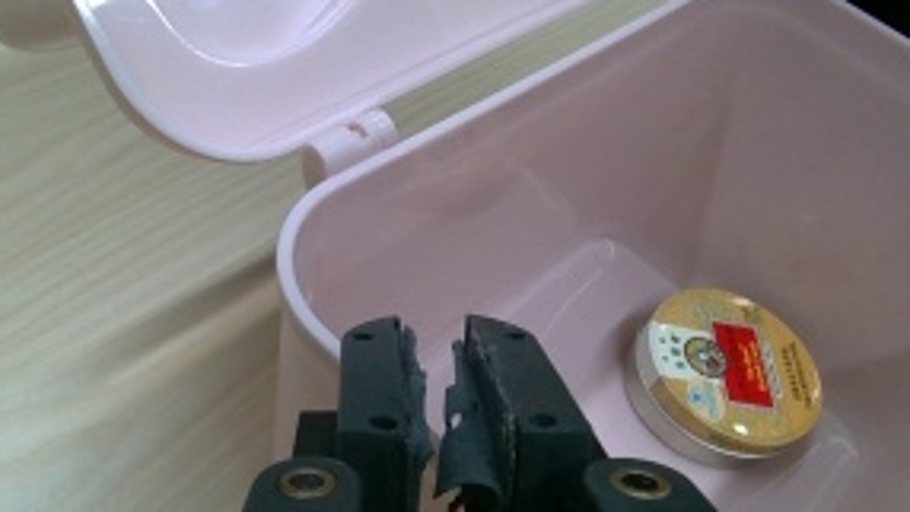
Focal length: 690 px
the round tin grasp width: 68 millimetres
